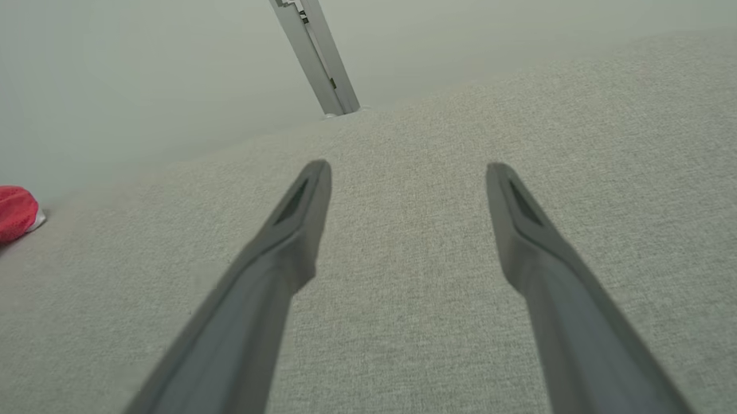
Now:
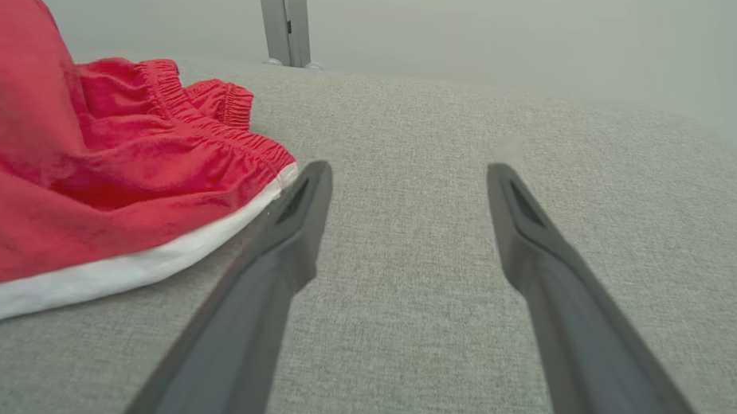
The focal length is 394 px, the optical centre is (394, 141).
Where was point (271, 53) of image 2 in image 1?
[325, 110]
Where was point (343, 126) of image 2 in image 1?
[400, 145]
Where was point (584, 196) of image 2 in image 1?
[620, 132]
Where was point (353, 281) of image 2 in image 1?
[441, 254]
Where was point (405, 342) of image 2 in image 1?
[493, 284]
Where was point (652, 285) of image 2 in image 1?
[697, 185]
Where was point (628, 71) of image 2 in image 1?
[656, 5]
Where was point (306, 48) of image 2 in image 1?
[353, 96]
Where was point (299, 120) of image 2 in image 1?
[365, 152]
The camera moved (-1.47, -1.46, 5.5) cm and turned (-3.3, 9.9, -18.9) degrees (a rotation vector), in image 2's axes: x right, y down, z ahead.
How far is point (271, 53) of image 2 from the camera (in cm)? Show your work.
Same point in image 1: (325, 110)
Lens distortion: small
Without the rotation = (325, 110) rotated by (3.3, -9.9, 18.9) degrees = (271, 52)
Disparity in y = 52 - 53 = -1 px, too small to triangulate
Depth by eye ≈ 71.7 cm
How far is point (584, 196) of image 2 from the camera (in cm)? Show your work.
Same point in image 1: (620, 132)
Lens distortion: small
Without the rotation = (620, 132) rotated by (3.3, -9.9, 18.9) degrees = (533, 169)
Disparity in x = 533 - 584 = -51 px
Pixels from centre = 533 - 394 = 139 px
Depth = (focal length × move right - pixels from centre × move ahead) / disparity = (394 × (-1.47) - 139 × 5.5) / (-51) = (-579.18 - 764.5) / (-51) = -1343.68 / (-51) = 26.3 cm
